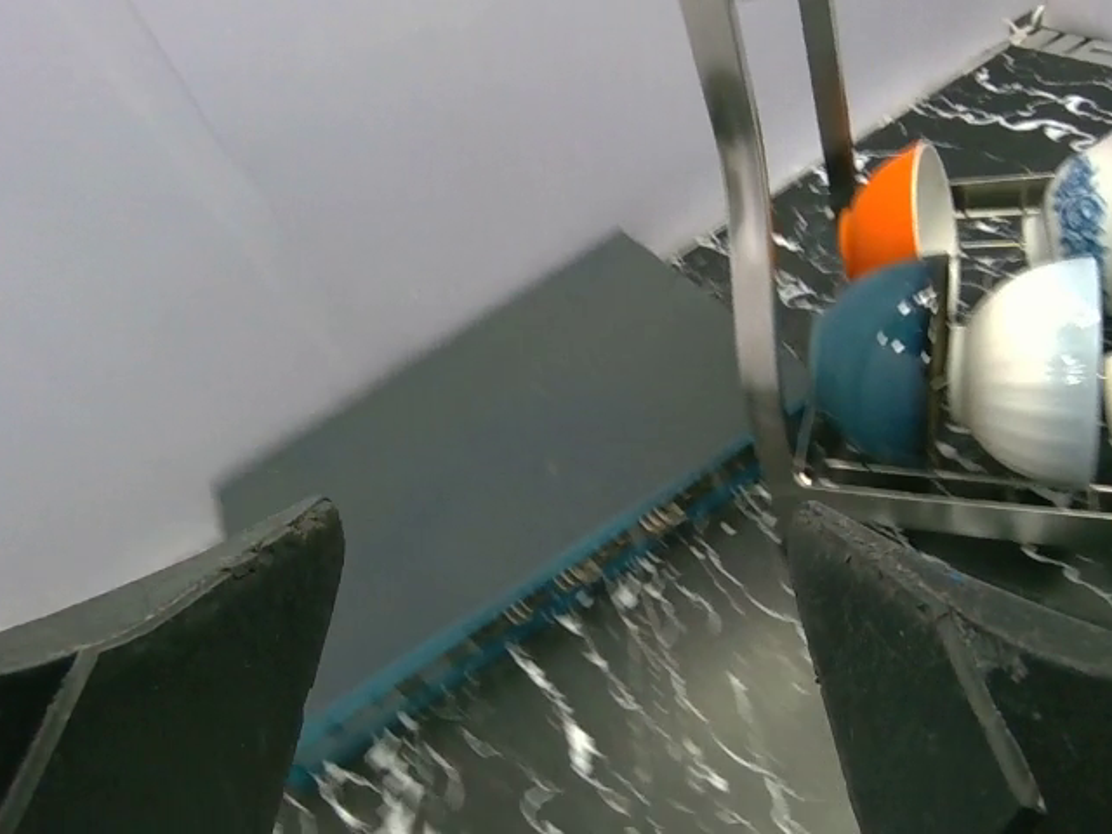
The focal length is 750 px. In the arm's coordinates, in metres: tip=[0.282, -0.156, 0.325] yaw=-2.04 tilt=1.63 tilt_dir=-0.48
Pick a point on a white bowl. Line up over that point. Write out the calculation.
White bowl: pixel (1038, 369)
Where the gripper would land: below the image
Error right in the image ≈ 0.178 m
Error up in the image ≈ 0.175 m
Image right, in the arm's axes = (cos(yaw), sin(yaw)) = (cos(-2.04), sin(-2.04)) = (-0.452, -0.892)
Image up, in the arm's axes = (-sin(yaw), cos(yaw)) = (0.892, -0.452)
Move = error right * image right + error up * image up = 0.178 * (-0.452, -0.892) + 0.175 * (0.892, -0.452) = (0.076, -0.238) m
New position = tip + move = (0.282, -0.156) + (0.076, -0.238) = (0.358, -0.394) m
Length of the move = sqrt(0.076^2 + (-0.238)^2) = 0.250 m
Lined up before moving (within 0.02 m)? 0.250 >= 0.02, so no
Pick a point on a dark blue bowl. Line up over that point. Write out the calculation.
Dark blue bowl: pixel (876, 357)
Where the gripper would land: below the image
Error right in the image ≈ 0.111 m
Error up in the image ≈ 0.202 m
Image right, in the arm's axes = (cos(yaw), sin(yaw)) = (cos(-2.04), sin(-2.04)) = (-0.452, -0.892)
Image up, in the arm's axes = (-sin(yaw), cos(yaw)) = (0.892, -0.452)
Move = error right * image right + error up * image up = 0.111 * (-0.452, -0.892) + 0.202 * (0.892, -0.452) = (0.130, -0.190) m
New position = tip + move = (0.282, -0.156) + (0.130, -0.190) = (0.412, -0.346) m
Length of the move = sqrt(0.130^2 + (-0.190)^2) = 0.230 m
Lined up before moving (within 0.02 m)? 0.230 >= 0.02, so no
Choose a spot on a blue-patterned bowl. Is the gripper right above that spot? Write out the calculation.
Blue-patterned bowl: pixel (1095, 207)
Where the gripper would land: below the image
Error right in the image ≈ 0.246 m
Error up in the image ≈ 0.275 m
Image right, in the arm's axes = (cos(yaw), sin(yaw)) = (cos(-2.04), sin(-2.04)) = (-0.452, -0.892)
Image up, in the arm's axes = (-sin(yaw), cos(yaw)) = (0.892, -0.452)
Move = error right * image right + error up * image up = 0.246 * (-0.452, -0.892) + 0.275 * (0.892, -0.452) = (0.134, -0.344) m
New position = tip + move = (0.282, -0.156) + (0.134, -0.344) = (0.416, -0.500) m
Length of the move = sqrt(0.134^2 + (-0.344)^2) = 0.369 m
Lined up (within 0.02 m)? 0.369 >= 0.02, so no
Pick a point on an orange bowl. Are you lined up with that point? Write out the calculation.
Orange bowl: pixel (883, 209)
Where the gripper would land: below the image
Error right in the image ≈ 0.148 m
Error up in the image ≈ 0.324 m
Image right, in the arm's axes = (cos(yaw), sin(yaw)) = (cos(-2.04), sin(-2.04)) = (-0.452, -0.892)
Image up, in the arm's axes = (-sin(yaw), cos(yaw)) = (0.892, -0.452)
Move = error right * image right + error up * image up = 0.148 * (-0.452, -0.892) + 0.324 * (0.892, -0.452) = (0.222, -0.278) m
New position = tip + move = (0.282, -0.156) + (0.222, -0.278) = (0.504, -0.434) m
Length of the move = sqrt(0.222^2 + (-0.278)^2) = 0.356 m
Lined up (within 0.02 m)? 0.356 >= 0.02, so no
